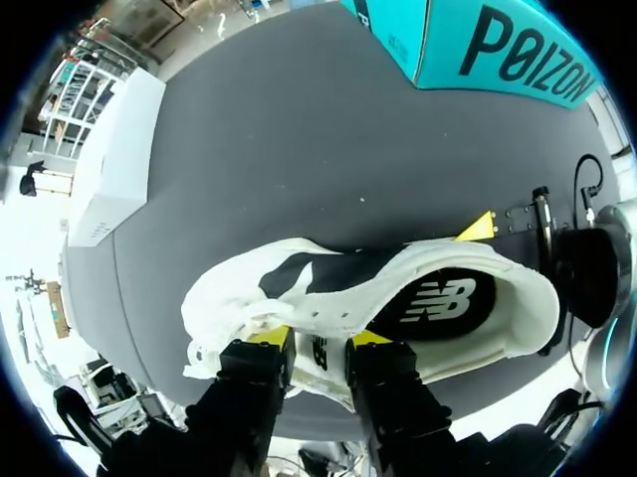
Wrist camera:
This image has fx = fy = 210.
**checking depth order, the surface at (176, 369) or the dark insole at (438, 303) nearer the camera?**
dark insole at (438, 303)

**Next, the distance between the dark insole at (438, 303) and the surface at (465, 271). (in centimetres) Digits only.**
3.1

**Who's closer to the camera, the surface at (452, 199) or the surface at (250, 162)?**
surface at (452, 199)

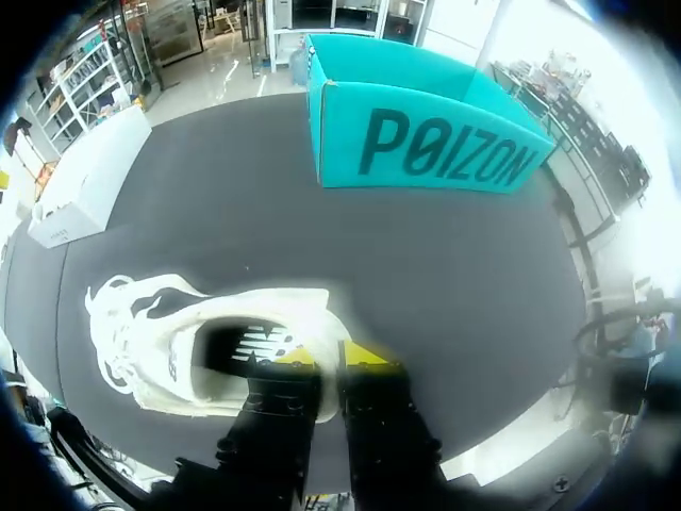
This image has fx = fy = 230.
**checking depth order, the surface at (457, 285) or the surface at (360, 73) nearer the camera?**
surface at (457, 285)

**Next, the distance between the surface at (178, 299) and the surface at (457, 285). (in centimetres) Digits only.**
33.0

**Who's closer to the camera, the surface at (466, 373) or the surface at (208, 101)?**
surface at (466, 373)

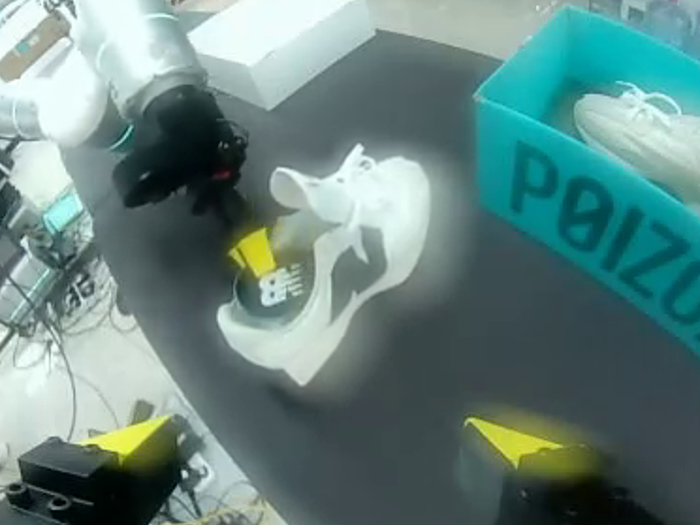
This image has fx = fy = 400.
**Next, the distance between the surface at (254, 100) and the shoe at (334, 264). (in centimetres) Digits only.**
46.5

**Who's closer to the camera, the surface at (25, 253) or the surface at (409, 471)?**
surface at (409, 471)

